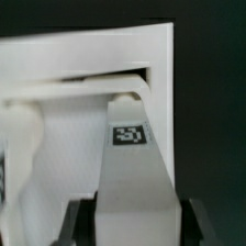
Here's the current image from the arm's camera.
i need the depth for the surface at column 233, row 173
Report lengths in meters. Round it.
About 0.21 meters.
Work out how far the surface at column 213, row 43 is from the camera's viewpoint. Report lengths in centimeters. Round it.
About 19 centimeters.
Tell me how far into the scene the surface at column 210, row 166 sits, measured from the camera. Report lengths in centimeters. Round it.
About 21 centimeters.
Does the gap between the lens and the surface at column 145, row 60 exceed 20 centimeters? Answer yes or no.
No.
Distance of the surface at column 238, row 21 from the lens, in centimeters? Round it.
About 19 centimeters.
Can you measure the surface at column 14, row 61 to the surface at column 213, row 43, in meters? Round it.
About 0.20 meters.
